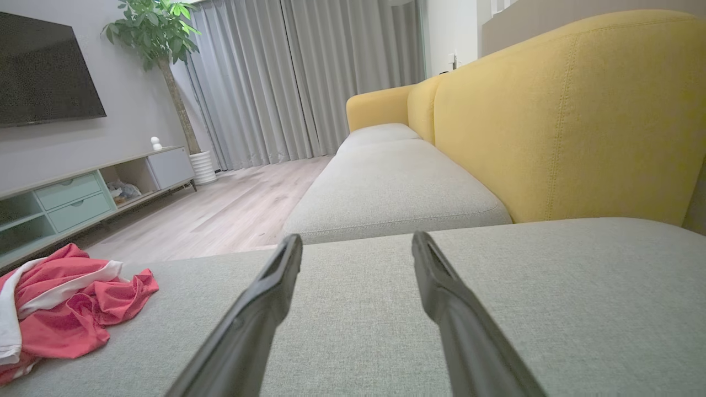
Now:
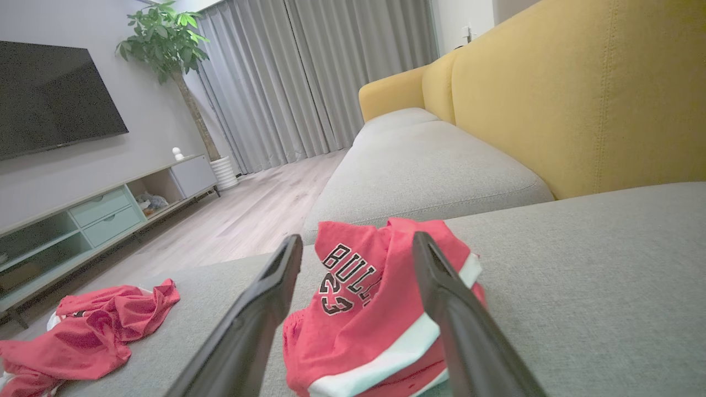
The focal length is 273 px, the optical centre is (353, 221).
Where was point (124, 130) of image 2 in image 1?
[102, 114]
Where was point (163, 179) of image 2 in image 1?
[138, 168]
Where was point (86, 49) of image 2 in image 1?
[70, 27]
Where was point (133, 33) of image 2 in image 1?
[122, 16]
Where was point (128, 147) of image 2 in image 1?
[104, 132]
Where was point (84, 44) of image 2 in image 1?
[69, 22]
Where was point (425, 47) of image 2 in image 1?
[413, 66]
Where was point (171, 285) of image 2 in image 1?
[149, 275]
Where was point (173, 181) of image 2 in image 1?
[148, 171]
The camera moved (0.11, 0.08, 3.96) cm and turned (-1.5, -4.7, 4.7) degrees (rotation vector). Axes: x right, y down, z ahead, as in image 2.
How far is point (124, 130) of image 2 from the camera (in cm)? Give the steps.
In image 1: (102, 114)
Lens distortion: too large to triangulate
Depth by eye ≈ 234.4 cm
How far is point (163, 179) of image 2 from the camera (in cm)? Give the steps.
In image 1: (138, 168)
Lens distortion: small
With the camera's turn undone = (138, 168) rotated by (1.5, 4.7, -4.7) degrees = (168, 180)
Parallax in x = 168 - 163 = 5 px, too small to triangulate
Depth by eye ≈ 246.1 cm
